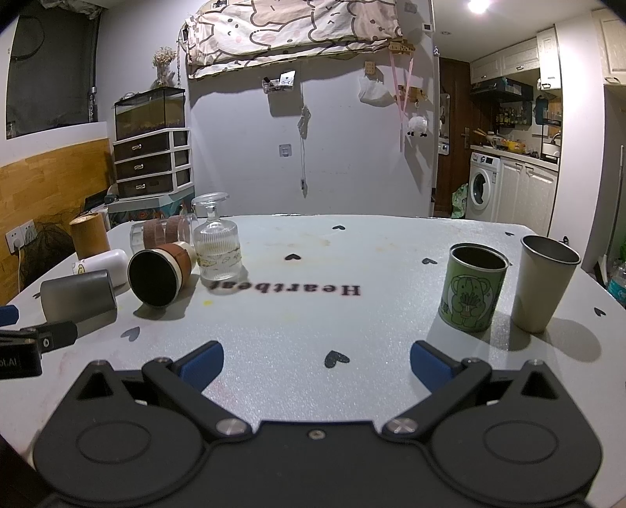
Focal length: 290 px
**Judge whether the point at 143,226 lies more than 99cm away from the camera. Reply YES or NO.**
NO

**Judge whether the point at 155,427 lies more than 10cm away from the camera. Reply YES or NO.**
NO

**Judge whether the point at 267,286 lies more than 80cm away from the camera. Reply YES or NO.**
NO

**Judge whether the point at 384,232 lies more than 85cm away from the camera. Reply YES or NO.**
NO

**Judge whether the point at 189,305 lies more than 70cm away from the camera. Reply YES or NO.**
NO

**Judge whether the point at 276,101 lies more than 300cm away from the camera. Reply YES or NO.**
NO

